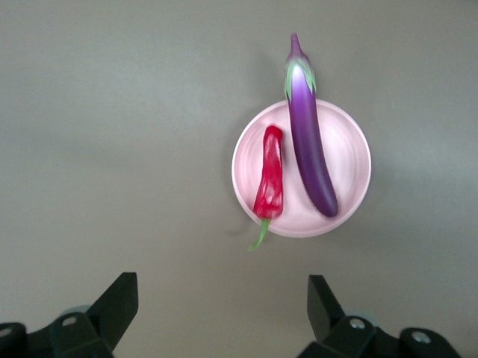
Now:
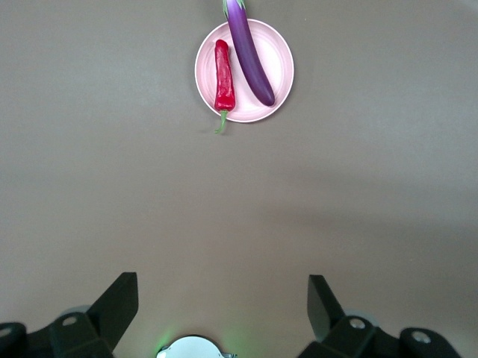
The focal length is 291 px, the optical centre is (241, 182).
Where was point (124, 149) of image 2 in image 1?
[126, 242]
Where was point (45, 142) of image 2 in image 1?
[28, 220]
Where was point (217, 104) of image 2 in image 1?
[258, 207]
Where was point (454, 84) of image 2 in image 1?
out of view
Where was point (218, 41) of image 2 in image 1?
[270, 127]
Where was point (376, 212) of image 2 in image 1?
out of view
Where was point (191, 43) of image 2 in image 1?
[232, 120]
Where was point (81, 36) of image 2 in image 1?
[87, 94]
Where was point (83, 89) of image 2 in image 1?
[82, 161]
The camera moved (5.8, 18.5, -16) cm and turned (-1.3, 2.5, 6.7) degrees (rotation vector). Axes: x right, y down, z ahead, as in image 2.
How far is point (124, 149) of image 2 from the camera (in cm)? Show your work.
Match in image 1: (126, 242)
Lens distortion: small
Without the rotation = (126, 242) rotated by (1.3, -2.5, -6.7) degrees = (119, 250)
Shift in y = 250 − 149 = 101 px
Pixels from centre = 250 − 182 = 68 px
Depth = (focal length × move down − pixels from centre × move ahead) / shift = (291 × 18.5 − 68 × (-16)) / 101 = (5383.5 − (-1088)) / 101 = 6471.5 / 101 = 64.1 cm
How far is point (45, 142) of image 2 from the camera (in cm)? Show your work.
Match in image 1: (28, 220)
Lens distortion: small
Without the rotation = (28, 220) rotated by (1.3, -2.5, -6.7) degrees = (14, 241)
Shift in y = 241 − 142 = 99 px
Pixels from centre = 241 − 182 = 59 px
Depth = (focal length × move down − pixels from centre × move ahead) / shift = (291 × 18.5 − 59 × (-16)) / 99 = (5383.5 − (-944)) / 99 = 6327.5 / 99 = 63.9 cm
